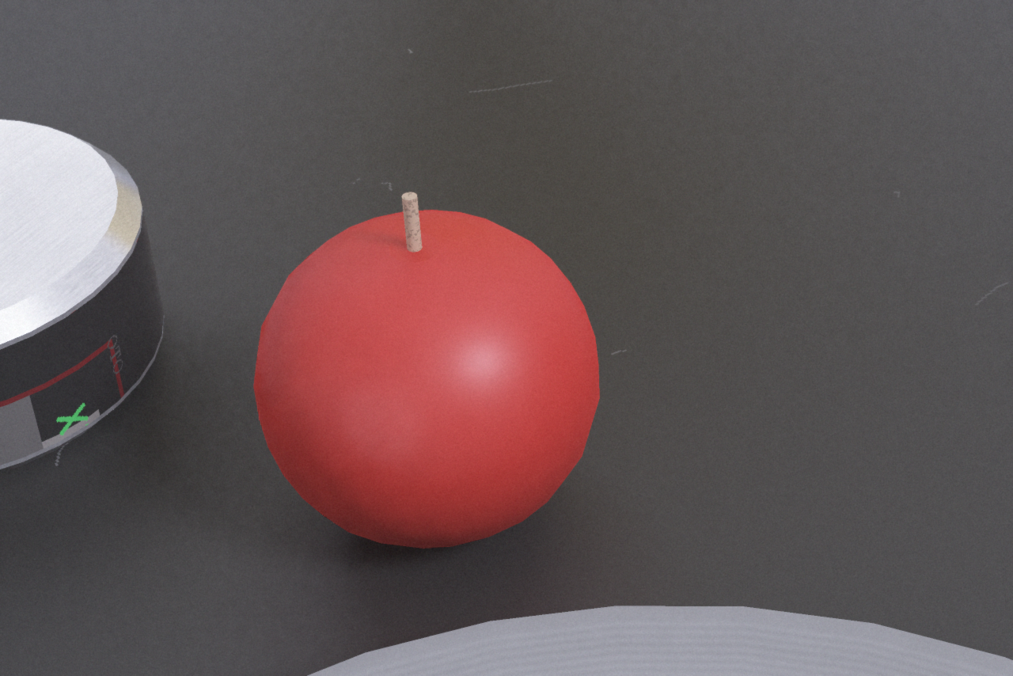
distance from camera to the spot at pixel [730, 503] (centimeters)?
34.1

Estimate the camera's range to the spot at pixel [446, 464]. [centimeters]
30.3

Of the spot at pixel [410, 385] and the spot at pixel [96, 160], which has the smaller depth?
spot at pixel [410, 385]

Is the spot at pixel [502, 554] farther from the camera than the spot at pixel [474, 192], or is it the other way around?
spot at pixel [474, 192]

Depth estimate for the spot at pixel [563, 89], please. [centimeters]
46.3

Q: distance between the spot at pixel [563, 89] and the spot at pixel [96, 160] (centimeters)?
12.9

